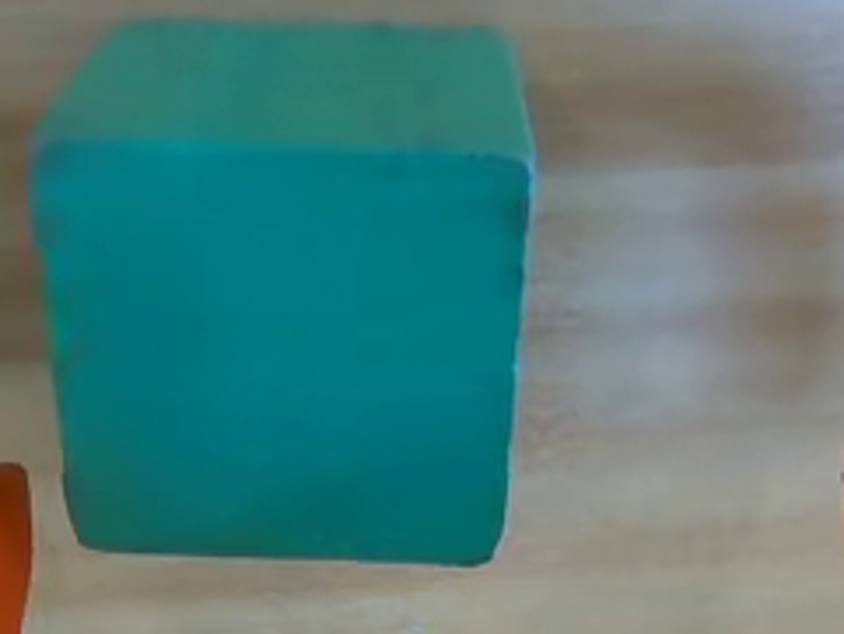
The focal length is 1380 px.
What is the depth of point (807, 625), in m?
0.181
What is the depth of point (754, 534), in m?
0.174
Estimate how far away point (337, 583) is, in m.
0.181
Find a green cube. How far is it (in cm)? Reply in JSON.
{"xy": [281, 288], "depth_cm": 11.5}
